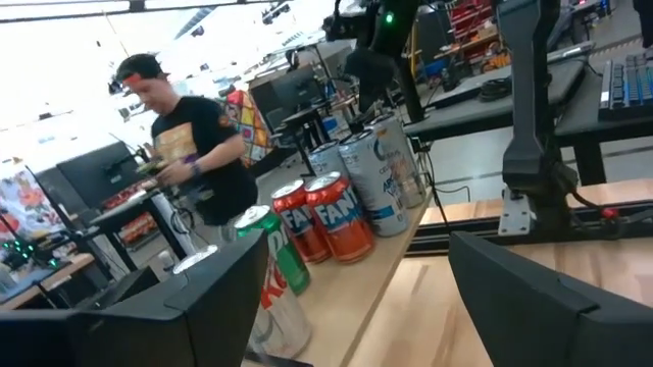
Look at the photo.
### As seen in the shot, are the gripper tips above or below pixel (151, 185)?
below

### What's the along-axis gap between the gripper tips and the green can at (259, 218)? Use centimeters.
29

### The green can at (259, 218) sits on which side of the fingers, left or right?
left

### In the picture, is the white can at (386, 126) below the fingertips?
no

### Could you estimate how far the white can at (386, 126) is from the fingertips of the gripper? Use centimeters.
41

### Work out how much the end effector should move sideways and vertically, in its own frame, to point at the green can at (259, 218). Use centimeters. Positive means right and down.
[-10, 13]

